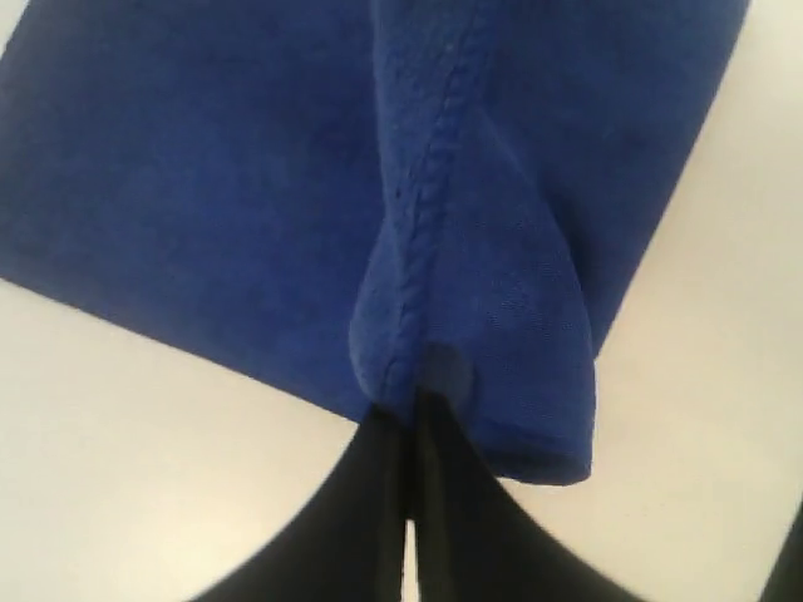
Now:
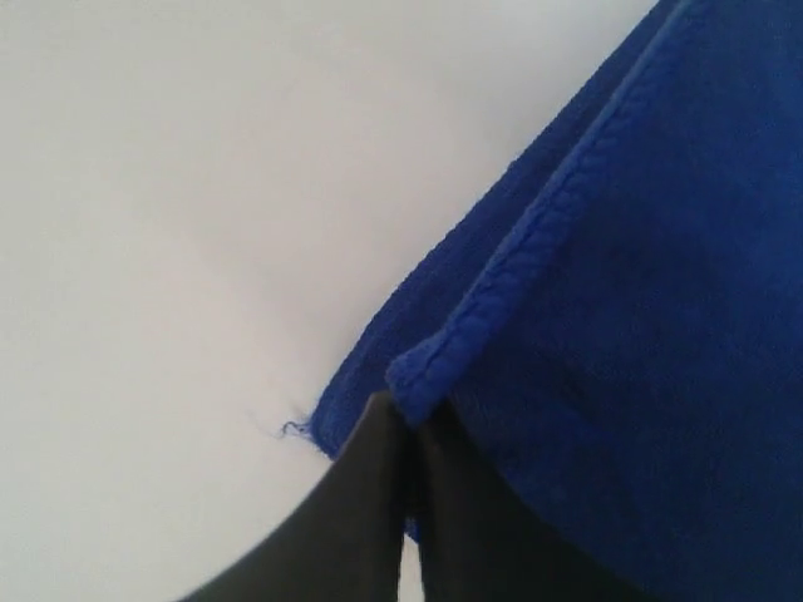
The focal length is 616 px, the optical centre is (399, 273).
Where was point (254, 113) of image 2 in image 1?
out of view
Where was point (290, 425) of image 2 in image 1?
out of view
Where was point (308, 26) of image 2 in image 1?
out of view
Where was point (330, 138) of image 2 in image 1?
out of view
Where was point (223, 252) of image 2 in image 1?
out of view
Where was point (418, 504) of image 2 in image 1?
on the gripper
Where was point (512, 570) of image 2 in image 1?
on the gripper
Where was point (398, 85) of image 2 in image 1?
out of view
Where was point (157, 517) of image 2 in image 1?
out of view
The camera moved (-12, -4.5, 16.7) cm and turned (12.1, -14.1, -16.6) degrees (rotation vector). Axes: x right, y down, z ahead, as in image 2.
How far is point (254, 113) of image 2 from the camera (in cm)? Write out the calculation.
Match in image 1: out of view, so can't triangulate
Depth ≈ 24.9 cm
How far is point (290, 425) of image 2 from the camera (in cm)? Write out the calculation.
Match in image 1: out of view, so can't triangulate
Depth ≈ 20.6 cm
